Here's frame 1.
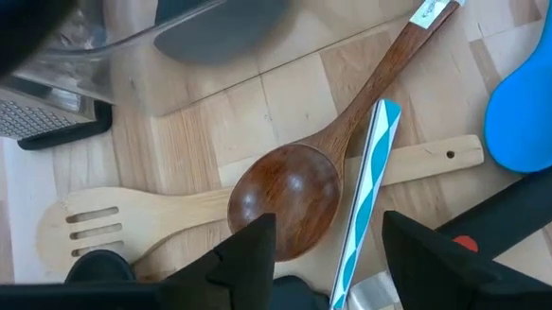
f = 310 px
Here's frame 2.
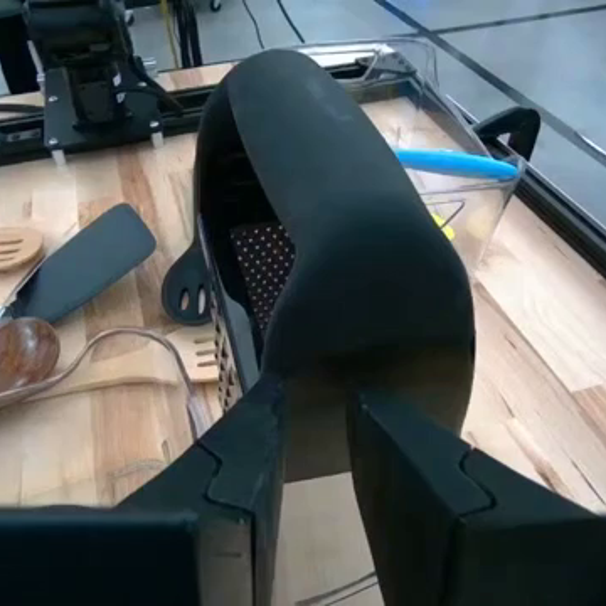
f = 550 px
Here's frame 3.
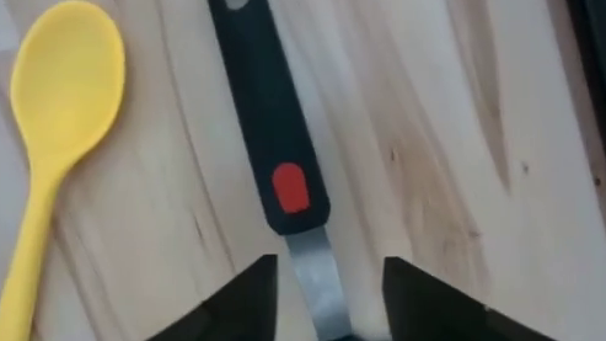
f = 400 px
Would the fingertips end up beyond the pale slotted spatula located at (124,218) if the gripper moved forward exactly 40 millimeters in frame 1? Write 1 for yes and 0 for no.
0
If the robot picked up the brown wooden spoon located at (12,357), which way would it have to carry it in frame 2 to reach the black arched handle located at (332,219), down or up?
up
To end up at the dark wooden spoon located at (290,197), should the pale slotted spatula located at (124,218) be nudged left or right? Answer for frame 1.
right
